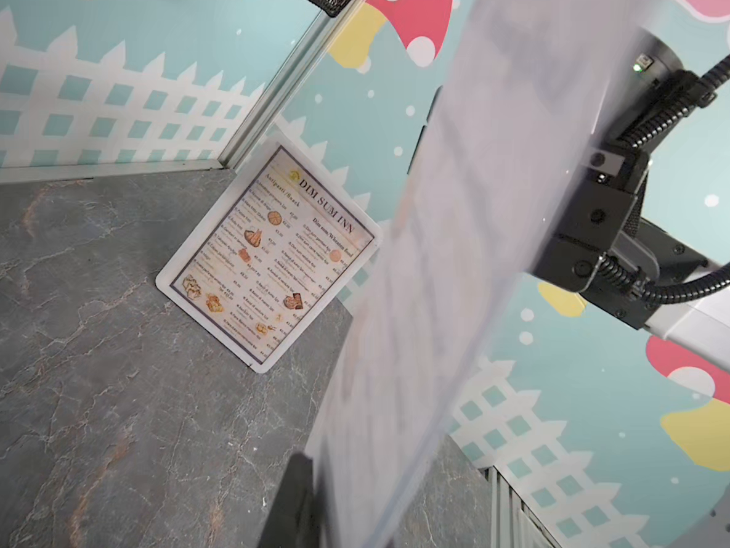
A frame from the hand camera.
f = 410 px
Query: The menu at column 287, row 241, left or right of the fingertips, and how much?
Result: left 3.6 centimetres
Query: How much reach is still needed along the approach axis to get level with the menu at column 287, row 241?
Result: 35.2 centimetres
